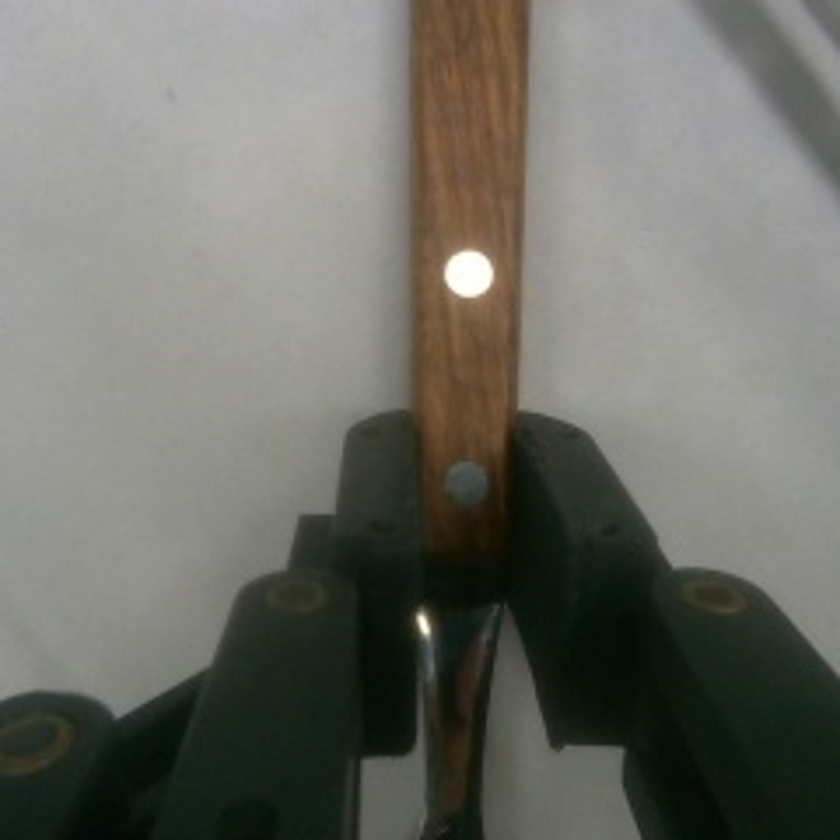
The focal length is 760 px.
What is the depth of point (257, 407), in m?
0.111
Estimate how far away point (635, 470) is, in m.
0.109
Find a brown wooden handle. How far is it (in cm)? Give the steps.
Location: (460, 78)
Edges: (418, 285), (519, 285)
Size in the image = 519 - 418 = 101 px
Actual size ≈ 1.1 cm
Distance from the camera = focal length * actual size / size in the image = 760 * 1.1 / 101 = 8.3 cm
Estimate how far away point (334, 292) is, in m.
0.110
